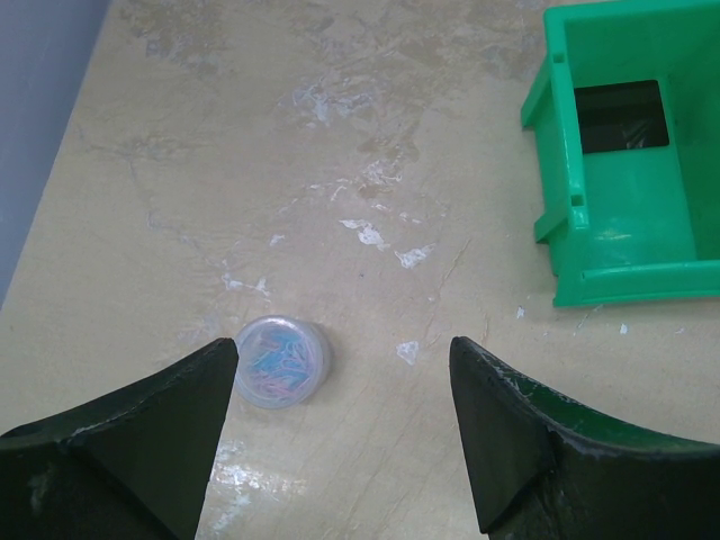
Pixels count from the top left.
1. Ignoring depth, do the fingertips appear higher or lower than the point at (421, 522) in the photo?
higher
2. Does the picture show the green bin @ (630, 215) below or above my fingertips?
above
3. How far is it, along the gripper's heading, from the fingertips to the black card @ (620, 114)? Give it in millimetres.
225 millimetres
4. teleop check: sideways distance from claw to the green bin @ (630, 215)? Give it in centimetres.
right: 20.1 centimetres
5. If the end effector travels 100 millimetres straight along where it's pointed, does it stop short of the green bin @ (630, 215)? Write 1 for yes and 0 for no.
1
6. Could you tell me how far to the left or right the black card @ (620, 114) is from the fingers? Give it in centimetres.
right: 20.1 centimetres
